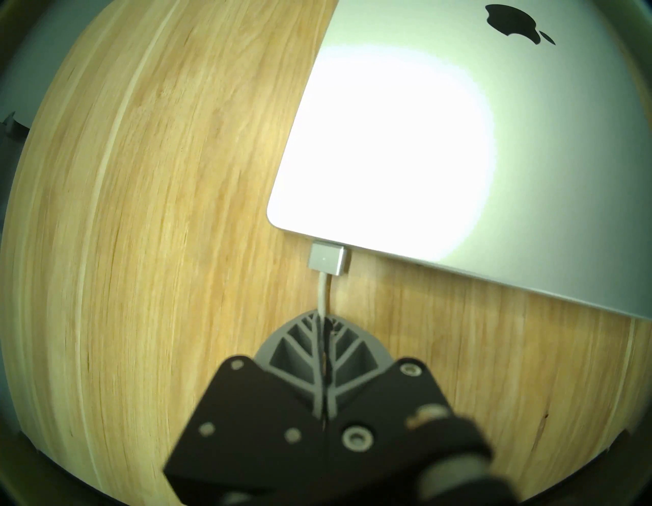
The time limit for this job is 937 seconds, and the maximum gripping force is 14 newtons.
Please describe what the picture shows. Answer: A gripper with grey fingers holds a thin cable whose silver connector is at the edge of a closed silver laptop on a light wooden surface.
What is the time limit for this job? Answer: 937 seconds
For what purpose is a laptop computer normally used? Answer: Computing tasks such as writing and browsing
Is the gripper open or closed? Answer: Closed
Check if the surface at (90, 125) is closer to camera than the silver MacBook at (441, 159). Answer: no
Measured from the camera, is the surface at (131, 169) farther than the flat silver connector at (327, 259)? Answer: yes
